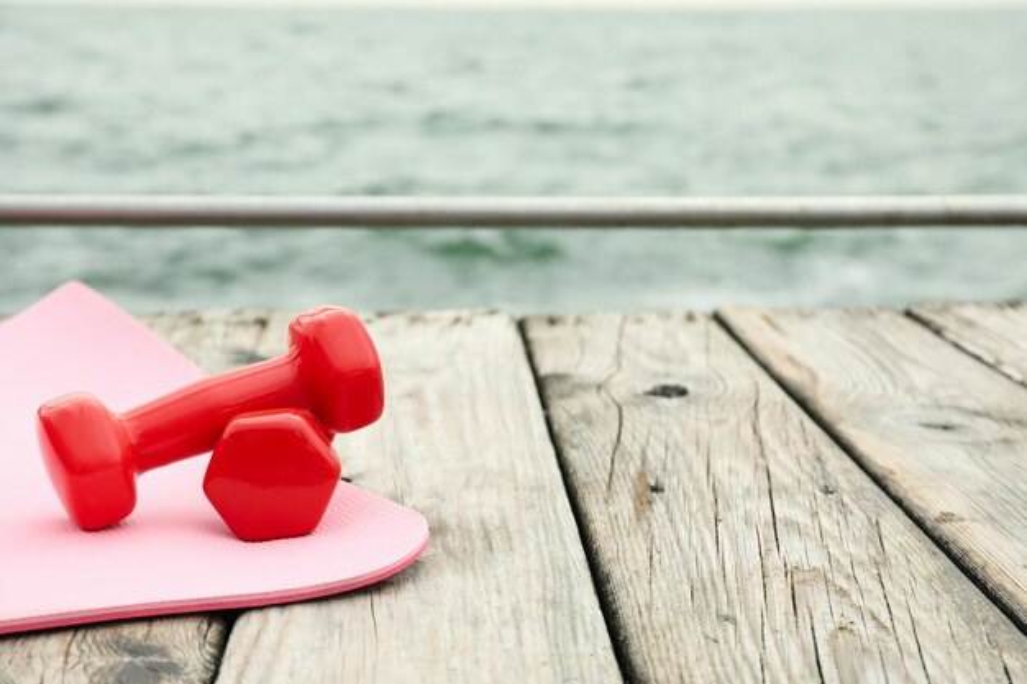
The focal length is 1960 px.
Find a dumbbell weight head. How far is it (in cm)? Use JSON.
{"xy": [87, 460], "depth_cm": 89.1}
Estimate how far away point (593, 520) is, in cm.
94.3
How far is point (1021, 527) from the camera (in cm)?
95.0
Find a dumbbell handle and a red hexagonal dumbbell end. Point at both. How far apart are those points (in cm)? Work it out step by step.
Dumbbell handle: pixel (209, 410), depth ≈ 91.7 cm
Red hexagonal dumbbell end: pixel (273, 474), depth ≈ 88.8 cm
Offset in the image plane ≈ 4.4 cm
Depth offset = 91.7 − 88.8 = 2.9 cm
Straight-line distance = √(offset in the image plane² + depth offset²) = √(4.4² + 2.9²) = 5.3 cm
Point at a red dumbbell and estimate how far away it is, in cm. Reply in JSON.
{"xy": [205, 412], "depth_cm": 91.7}
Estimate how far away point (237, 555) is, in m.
0.89
